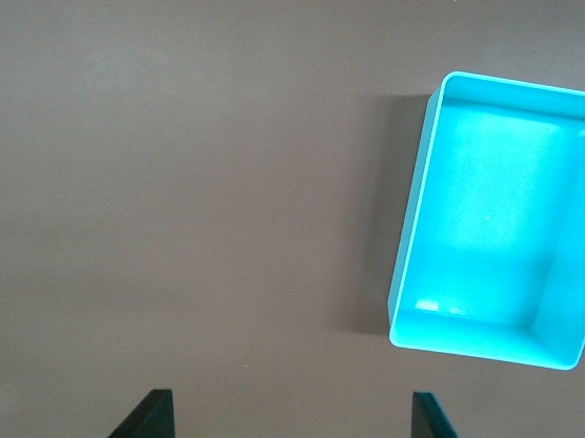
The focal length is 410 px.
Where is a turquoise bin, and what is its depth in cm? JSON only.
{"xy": [529, 170], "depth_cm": 54.2}
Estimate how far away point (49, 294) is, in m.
0.608
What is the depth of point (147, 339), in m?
0.624
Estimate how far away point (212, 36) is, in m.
0.513
